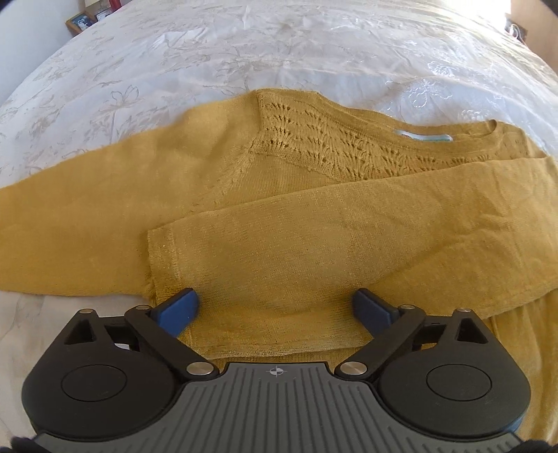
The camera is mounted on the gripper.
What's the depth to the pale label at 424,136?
18 cm.
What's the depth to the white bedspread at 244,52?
25 cm.
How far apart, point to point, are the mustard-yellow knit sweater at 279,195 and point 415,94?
18 cm.
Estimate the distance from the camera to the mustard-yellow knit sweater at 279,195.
16 cm.
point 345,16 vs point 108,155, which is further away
Point 345,16.
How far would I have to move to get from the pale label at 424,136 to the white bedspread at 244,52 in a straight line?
22 cm.
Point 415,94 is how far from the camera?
20 cm.
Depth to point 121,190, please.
16 cm.
